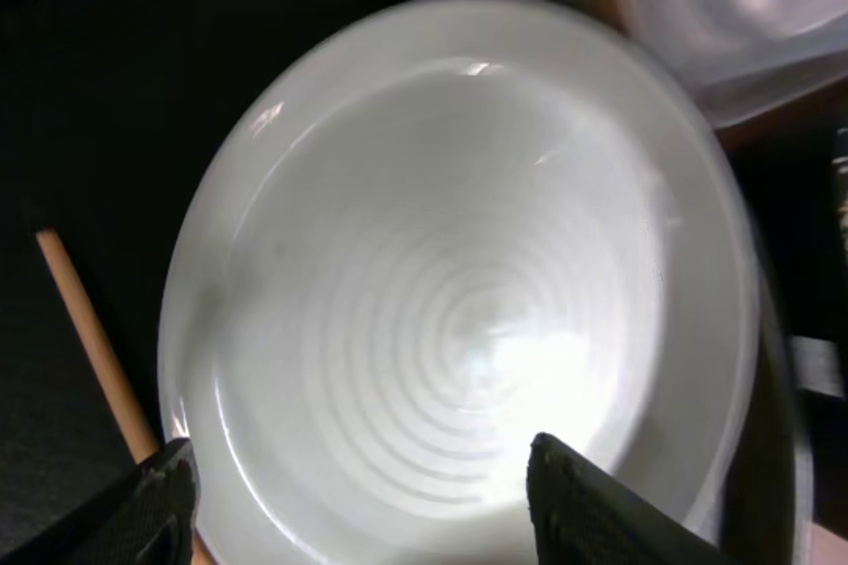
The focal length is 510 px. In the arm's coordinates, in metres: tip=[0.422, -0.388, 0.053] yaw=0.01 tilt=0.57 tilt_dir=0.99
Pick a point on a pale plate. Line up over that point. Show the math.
Pale plate: at (462, 277)
Spot straight below the gripper: (300, 403)
Error right in the image ≈ 0.051 m
Error up in the image ≈ 0.037 m
Image right, in the arm's axes = (cos(yaw), sin(yaw)) = (cos(0.01), sin(0.01)) = (1.000, 0.010)
Image up, in the arm's axes = (-sin(yaw), cos(yaw)) = (-0.010, 1.000)
Move = error right × image right + error up × image up = 0.051 × (1.000, 0.010) + 0.037 × (-0.010, 1.000) = (0.051, 0.038) m
New position = tip + move = (0.422, -0.388) + (0.051, 0.038) = (0.473, -0.350) m
Distance to move = √(0.051² + 0.038²) = 0.064 m
Lined up already (within 0.02 m)? 0.064 ≥ 0.02, so no
